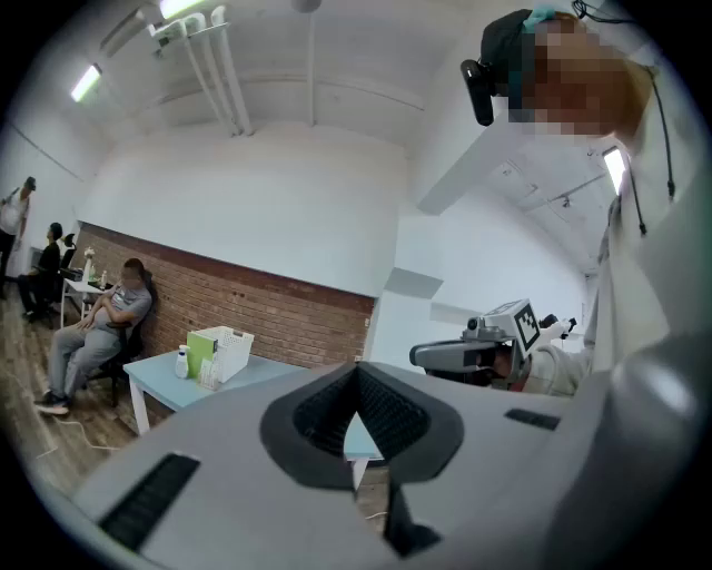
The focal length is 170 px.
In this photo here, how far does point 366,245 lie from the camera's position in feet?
4.251

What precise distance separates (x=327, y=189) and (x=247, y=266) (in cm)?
89.7

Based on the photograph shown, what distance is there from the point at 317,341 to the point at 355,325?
0.328 metres

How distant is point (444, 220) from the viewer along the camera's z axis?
57.41 inches

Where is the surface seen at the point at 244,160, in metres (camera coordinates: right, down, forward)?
(-1.067, -1.159, 1.220)

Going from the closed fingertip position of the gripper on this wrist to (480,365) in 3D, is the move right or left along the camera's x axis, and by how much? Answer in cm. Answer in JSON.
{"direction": "right", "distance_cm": 14.3}

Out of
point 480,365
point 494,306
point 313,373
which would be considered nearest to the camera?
point 313,373

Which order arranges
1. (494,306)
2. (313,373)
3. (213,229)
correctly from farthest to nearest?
(494,306) > (213,229) > (313,373)

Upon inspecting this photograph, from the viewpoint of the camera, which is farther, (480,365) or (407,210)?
(407,210)

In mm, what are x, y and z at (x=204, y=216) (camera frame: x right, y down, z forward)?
(-1304, -564, 1097)

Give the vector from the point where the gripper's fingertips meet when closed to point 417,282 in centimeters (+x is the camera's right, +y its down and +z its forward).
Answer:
(43.3, -5.3, 105.0)

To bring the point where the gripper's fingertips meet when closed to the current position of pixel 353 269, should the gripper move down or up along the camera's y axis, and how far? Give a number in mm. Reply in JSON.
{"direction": "up", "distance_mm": 145}

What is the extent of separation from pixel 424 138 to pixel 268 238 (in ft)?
5.176

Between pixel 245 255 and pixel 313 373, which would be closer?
pixel 313 373

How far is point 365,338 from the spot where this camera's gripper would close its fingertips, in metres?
1.300

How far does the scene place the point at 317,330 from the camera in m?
1.286

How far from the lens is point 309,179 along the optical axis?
4.259 ft

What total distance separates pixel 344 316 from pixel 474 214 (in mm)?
1782

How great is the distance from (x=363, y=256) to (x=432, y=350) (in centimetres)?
113.5

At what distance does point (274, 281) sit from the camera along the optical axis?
4.186 feet

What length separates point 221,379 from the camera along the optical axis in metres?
0.656

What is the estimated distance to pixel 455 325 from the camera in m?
1.393

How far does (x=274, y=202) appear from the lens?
4.002 ft

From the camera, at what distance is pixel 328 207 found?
4.228 ft

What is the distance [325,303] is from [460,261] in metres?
1.272

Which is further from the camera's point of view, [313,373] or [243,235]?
[243,235]

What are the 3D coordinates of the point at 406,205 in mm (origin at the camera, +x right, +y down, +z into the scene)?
(384, -583, 1183)
